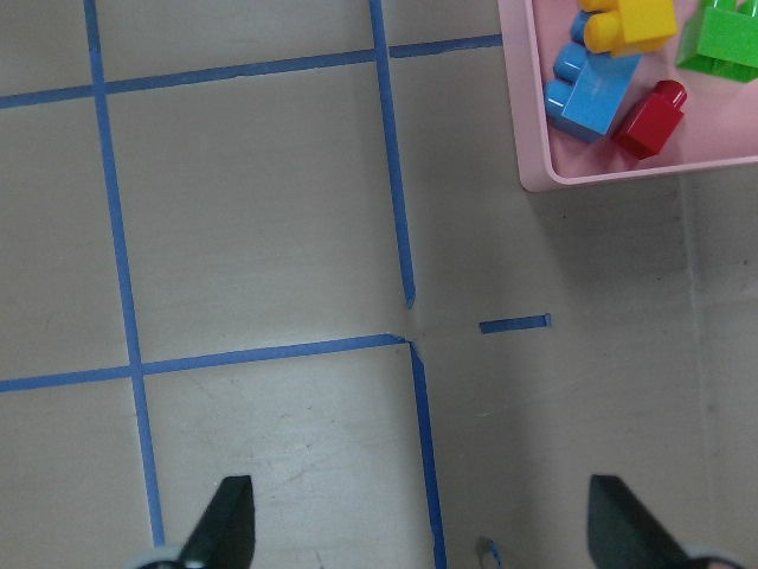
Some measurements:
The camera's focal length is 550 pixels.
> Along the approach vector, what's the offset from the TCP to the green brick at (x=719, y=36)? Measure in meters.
0.291 meters
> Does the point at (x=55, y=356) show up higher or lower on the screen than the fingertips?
higher
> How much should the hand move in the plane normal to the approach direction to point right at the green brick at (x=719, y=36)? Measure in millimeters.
252 millimeters right; 225 millimeters up
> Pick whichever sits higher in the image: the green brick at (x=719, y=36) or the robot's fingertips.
the green brick at (x=719, y=36)
